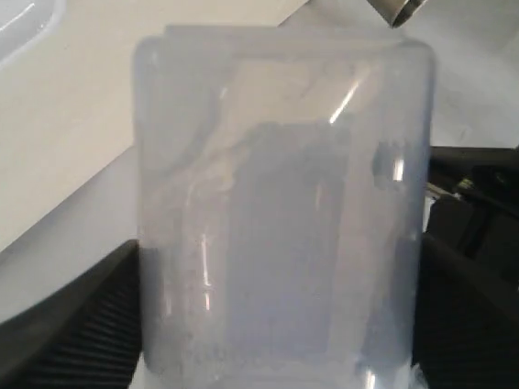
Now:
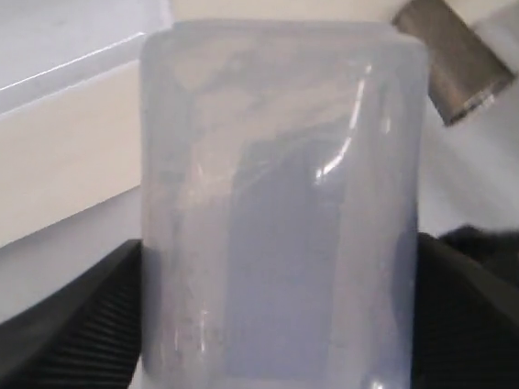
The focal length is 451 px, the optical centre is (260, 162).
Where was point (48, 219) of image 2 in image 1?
[28, 222]
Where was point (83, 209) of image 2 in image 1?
[62, 204]
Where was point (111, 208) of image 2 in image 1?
[89, 196]
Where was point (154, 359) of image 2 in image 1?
moved
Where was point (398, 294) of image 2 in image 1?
moved
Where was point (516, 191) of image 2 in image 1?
[483, 78]
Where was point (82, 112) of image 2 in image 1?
[14, 107]
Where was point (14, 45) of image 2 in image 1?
out of view
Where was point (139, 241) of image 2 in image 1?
on the gripper
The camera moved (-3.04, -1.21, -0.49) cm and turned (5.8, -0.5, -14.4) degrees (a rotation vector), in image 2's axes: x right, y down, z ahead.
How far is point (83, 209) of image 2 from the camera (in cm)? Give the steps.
Same point in image 1: (62, 204)
Lens distortion: small
Corrected for the turn = (62, 204) rotated by (-5.8, 0.5, 14.4) degrees = (55, 199)
Disparity in x = 55 - 83 = -28 px
Pixels from centre = 55 - 260 = -205 px
Depth = (focal length * move right - pixels from centre * move ahead) / disparity = (451 * (-3.04) - (-205) * (-0.49)) / (-28) = (-1371.04 - 100.45) / (-28) = -1471.49 / (-28) = 52.6 cm
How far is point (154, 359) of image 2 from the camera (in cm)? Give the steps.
Same point in image 1: it moved, so can't triangulate
Depth ≈ 10.1 cm
